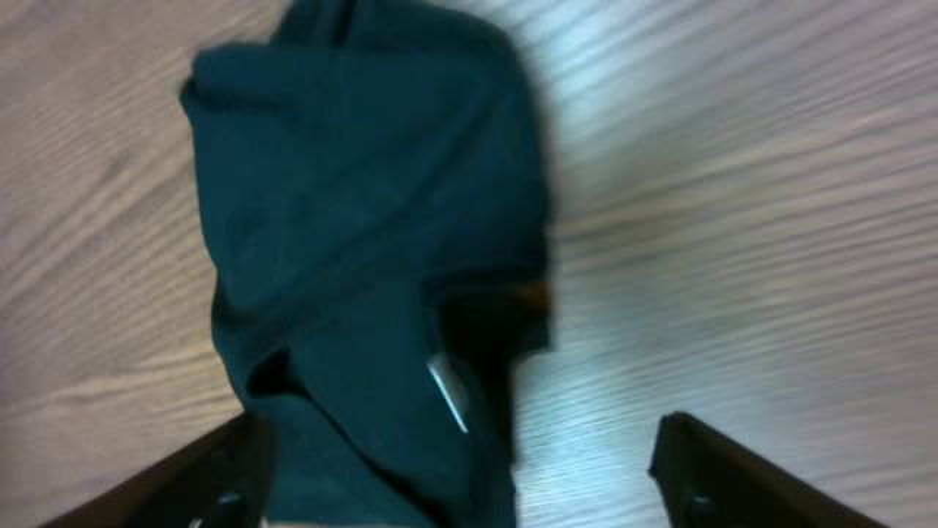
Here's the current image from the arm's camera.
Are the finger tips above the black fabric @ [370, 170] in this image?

no

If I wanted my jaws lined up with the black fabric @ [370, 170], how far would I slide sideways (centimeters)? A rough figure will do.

5 centimeters left

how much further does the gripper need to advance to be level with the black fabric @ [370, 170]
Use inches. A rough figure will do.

roughly 6 inches

